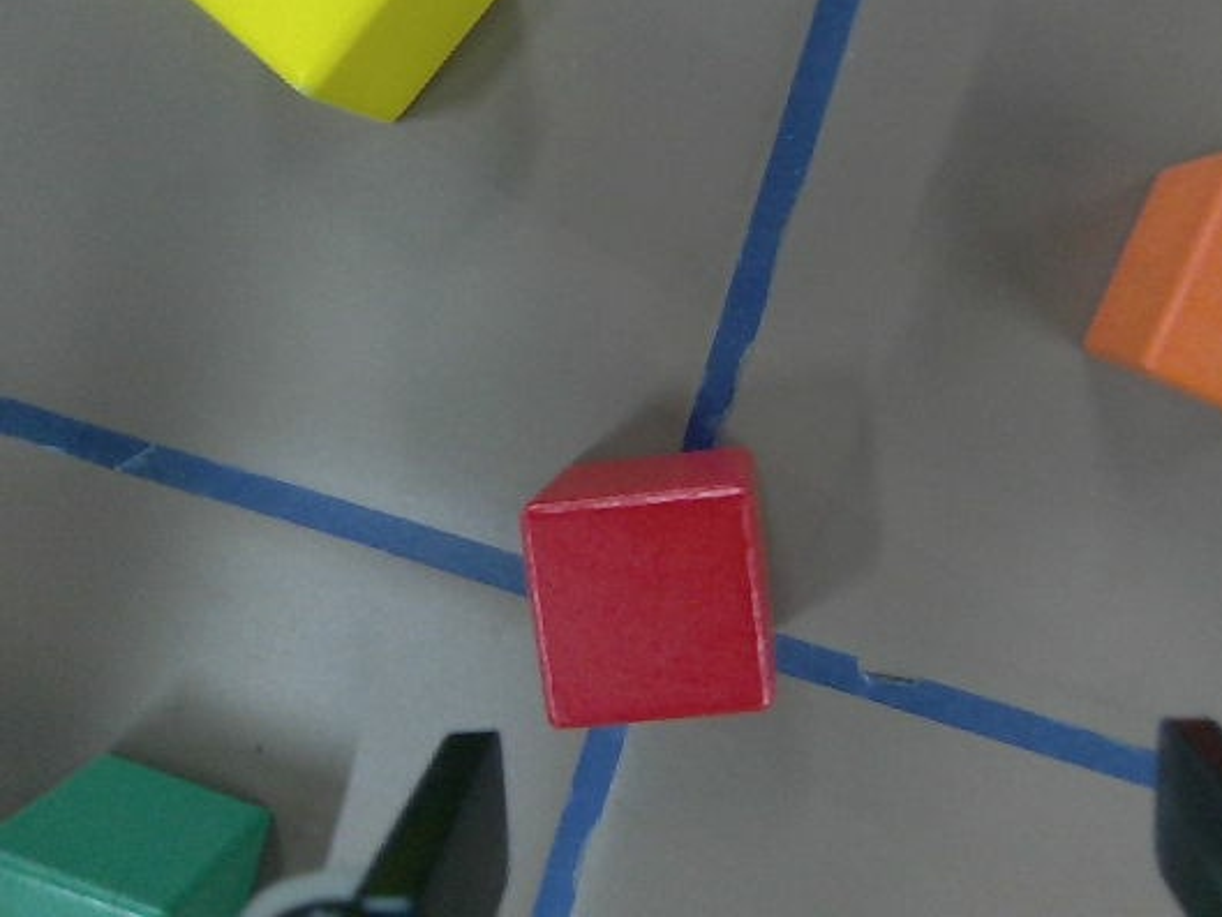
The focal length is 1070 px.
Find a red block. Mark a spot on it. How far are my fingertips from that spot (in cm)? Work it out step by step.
Where the fingertips would meet: pixel (822, 749), depth ≈ 16.0 cm
Red block: pixel (643, 548), depth ≈ 22.5 cm
Ahead = object depth - fingertip depth = 22.5 - 16.0 = 6.5 cm
Right of the fingertips ≈ -3.3 cm
Down from the fingertips ≈ -1.9 cm
Distance = sqrt(ahead^2 + right^2 + down^2) = sqrt(6.5^2 + (-3.3)^2 + (-1.9)^2) = 7.5 cm
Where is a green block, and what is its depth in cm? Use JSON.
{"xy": [135, 841], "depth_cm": 25.5}
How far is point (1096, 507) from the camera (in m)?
0.269
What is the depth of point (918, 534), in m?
0.271
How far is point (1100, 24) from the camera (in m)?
0.259
